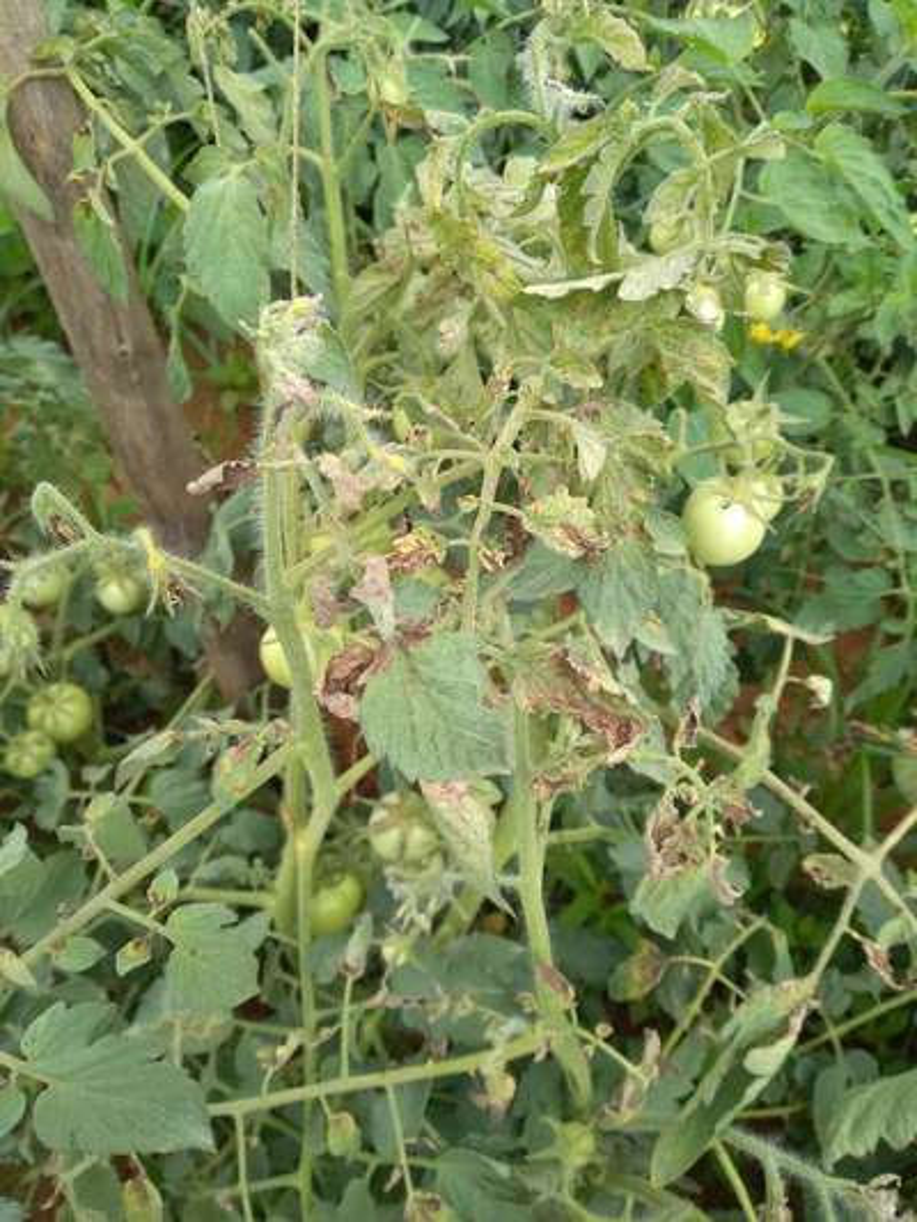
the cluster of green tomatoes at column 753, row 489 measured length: 6.7 in
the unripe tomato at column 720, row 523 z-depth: 39.9 in
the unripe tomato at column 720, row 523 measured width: 1.7 in
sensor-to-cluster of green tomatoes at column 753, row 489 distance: 38.8 in
